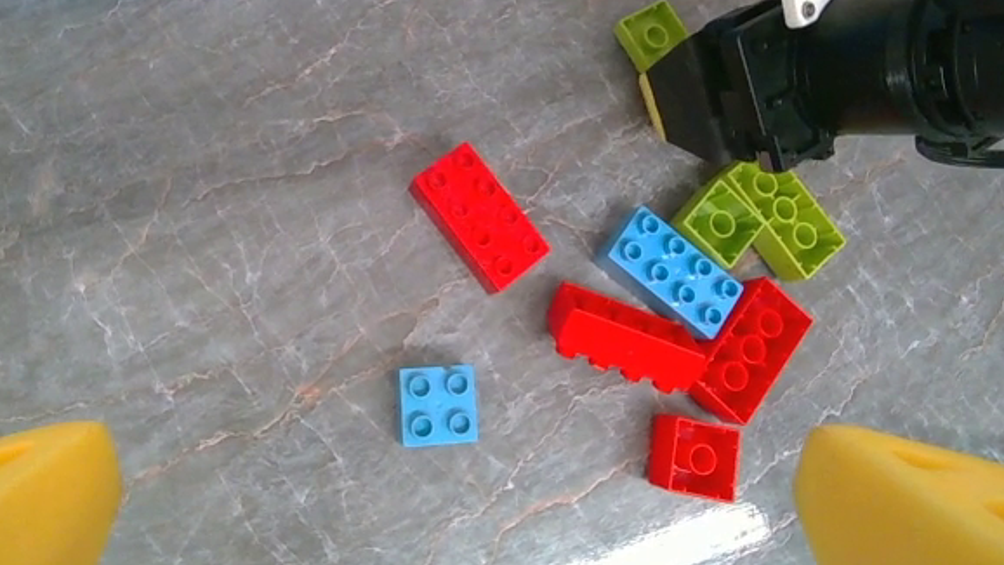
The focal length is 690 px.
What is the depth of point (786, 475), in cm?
32.8
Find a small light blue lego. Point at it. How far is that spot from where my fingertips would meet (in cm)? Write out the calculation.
Where the fingertips would meet: pixel (455, 454), depth ≈ 9.4 cm
Small light blue lego: pixel (440, 402), depth ≈ 28.7 cm
Forward = object depth − fingertip depth = 28.7 − 9.4 = 19.3 cm
Right of the fingertips ≈ -0.4 cm
Down from the fingertips ≈ 5.0 cm
Distance = √(forward² + right² + down²) = √(19.3² + (-0.4)² + 5.0²) = 19.9 cm
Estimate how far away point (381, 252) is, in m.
0.32
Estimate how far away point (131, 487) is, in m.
0.27
